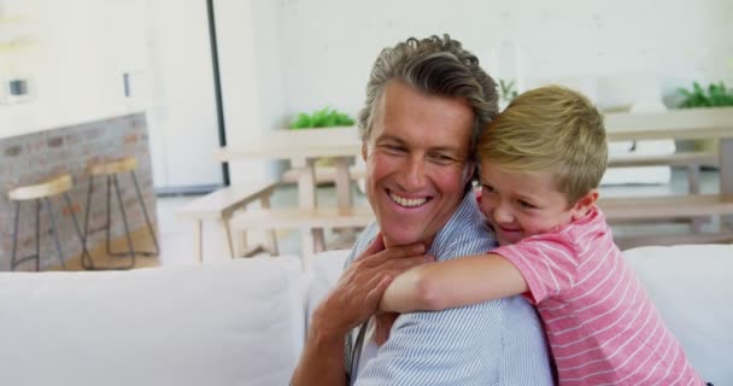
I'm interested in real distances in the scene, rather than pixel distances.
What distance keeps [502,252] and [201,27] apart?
755 centimetres

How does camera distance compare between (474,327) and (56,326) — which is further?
(56,326)

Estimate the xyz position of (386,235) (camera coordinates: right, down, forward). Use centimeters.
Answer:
(4, 8, 136)

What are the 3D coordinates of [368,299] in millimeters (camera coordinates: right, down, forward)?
(3, 171, 1231)

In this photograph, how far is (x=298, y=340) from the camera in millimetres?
1761

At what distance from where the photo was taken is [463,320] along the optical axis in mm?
1079

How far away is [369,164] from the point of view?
4.41ft

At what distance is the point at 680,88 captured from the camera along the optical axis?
26.6ft

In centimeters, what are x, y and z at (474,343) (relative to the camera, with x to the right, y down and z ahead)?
(15, 21, 107)

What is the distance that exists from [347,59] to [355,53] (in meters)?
0.11

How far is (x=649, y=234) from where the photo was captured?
211 inches

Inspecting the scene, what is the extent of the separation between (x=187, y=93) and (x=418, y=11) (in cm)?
275

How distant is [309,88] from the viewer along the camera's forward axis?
29.3 ft

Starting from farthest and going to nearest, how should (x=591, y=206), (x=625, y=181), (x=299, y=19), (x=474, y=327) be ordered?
(x=299, y=19)
(x=625, y=181)
(x=591, y=206)
(x=474, y=327)

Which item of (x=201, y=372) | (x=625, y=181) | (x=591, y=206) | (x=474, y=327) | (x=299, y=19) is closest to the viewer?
(x=474, y=327)

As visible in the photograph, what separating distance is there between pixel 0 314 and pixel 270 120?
21.8 feet

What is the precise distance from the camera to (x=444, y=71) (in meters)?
1.19

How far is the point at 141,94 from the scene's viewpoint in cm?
833

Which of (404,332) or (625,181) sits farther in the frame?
(625,181)

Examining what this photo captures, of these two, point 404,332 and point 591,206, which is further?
point 591,206

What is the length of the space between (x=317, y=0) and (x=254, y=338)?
755 centimetres

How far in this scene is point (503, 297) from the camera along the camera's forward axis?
1123 mm

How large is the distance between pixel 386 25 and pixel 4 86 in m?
4.08
